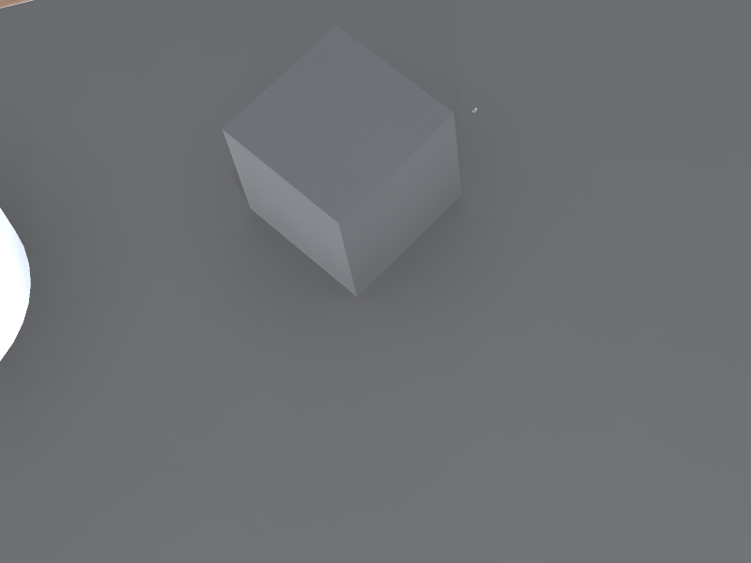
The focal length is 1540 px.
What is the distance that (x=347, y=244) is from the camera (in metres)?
0.424

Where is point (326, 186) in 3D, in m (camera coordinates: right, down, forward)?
(-0.013, -0.026, 0.416)

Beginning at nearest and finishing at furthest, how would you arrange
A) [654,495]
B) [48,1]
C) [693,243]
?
[654,495]
[693,243]
[48,1]

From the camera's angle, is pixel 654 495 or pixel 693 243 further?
pixel 693 243

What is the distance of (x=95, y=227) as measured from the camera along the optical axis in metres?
0.471

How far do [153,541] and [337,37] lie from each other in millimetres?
151

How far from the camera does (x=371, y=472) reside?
427 millimetres

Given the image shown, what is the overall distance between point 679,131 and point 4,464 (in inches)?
8.75

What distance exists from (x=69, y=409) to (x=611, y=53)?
0.198m

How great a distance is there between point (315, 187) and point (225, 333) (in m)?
0.060

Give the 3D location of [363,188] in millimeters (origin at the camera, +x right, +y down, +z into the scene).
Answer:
(-3, -25, 415)

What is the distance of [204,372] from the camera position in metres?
0.446

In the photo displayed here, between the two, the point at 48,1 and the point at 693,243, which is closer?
the point at 693,243

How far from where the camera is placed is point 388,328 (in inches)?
17.56

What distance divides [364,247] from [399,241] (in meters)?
0.019

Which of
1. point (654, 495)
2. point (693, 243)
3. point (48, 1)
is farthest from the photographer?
point (48, 1)

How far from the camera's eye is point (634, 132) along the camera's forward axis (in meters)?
0.467

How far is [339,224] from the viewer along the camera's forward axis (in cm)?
41.2

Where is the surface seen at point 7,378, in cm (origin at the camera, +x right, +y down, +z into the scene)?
(-10.8, 2.9, 45.1)

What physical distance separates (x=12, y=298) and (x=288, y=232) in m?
0.083

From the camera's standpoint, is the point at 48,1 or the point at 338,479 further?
the point at 48,1

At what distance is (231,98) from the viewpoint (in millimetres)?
487

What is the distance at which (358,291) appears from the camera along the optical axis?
1.475 feet
